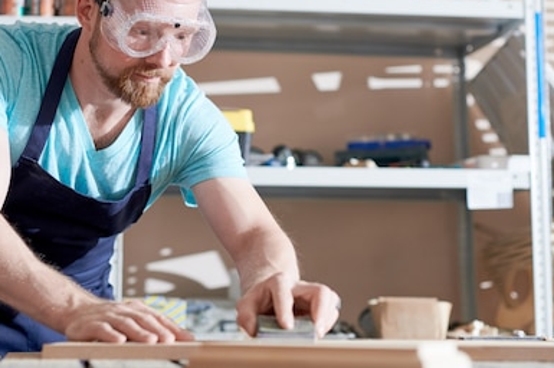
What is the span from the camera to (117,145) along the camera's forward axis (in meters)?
1.67

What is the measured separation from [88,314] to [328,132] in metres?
1.93

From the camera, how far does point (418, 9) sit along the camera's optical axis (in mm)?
2489

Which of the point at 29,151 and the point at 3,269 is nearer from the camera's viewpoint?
the point at 3,269

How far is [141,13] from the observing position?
1.57 m

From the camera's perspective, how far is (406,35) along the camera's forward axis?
285 centimetres

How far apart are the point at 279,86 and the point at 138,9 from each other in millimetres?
1386

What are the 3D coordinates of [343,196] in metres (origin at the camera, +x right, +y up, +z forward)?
(0.19, -0.04, 2.95)

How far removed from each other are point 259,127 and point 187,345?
78.8 inches

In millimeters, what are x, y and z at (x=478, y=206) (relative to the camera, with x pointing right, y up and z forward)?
(485, -53, 2474)

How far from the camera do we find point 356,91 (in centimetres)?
299

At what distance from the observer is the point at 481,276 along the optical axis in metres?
2.98

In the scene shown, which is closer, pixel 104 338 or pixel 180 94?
pixel 104 338

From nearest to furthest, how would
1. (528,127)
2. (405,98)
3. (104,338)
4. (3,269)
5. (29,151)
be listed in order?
(104,338) < (3,269) < (29,151) < (528,127) < (405,98)

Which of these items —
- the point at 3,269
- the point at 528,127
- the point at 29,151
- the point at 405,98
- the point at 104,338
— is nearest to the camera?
the point at 104,338

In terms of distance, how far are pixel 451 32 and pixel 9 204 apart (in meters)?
1.54

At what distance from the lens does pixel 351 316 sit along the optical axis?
293cm

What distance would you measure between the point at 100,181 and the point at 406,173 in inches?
37.9

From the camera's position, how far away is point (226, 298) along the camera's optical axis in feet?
9.28

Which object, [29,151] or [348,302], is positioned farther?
[348,302]

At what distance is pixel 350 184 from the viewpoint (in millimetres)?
2423

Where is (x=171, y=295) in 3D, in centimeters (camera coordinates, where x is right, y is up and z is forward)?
(-29, -31, 284)

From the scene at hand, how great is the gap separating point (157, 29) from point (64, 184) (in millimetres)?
296
